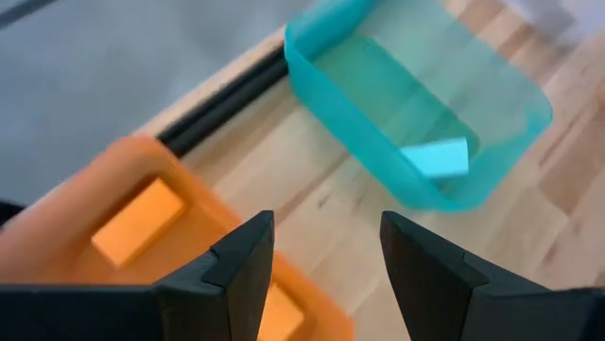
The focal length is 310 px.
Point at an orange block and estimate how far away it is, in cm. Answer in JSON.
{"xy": [135, 226], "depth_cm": 21.7}
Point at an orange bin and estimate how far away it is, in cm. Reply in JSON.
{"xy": [49, 254], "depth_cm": 20.5}
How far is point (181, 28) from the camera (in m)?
1.26
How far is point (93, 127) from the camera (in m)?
1.10
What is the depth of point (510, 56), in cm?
32.1
